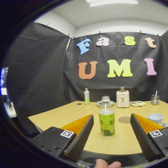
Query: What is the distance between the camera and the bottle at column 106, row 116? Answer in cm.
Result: 22.4 cm
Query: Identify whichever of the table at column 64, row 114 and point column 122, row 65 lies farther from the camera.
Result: point column 122, row 65
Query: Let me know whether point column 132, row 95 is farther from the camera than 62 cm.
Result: yes
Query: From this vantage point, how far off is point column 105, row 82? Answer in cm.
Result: 96.1 cm
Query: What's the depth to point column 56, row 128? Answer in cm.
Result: 8.4 cm
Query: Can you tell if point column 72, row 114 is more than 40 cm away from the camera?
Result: yes
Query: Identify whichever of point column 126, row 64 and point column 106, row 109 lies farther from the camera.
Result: point column 126, row 64
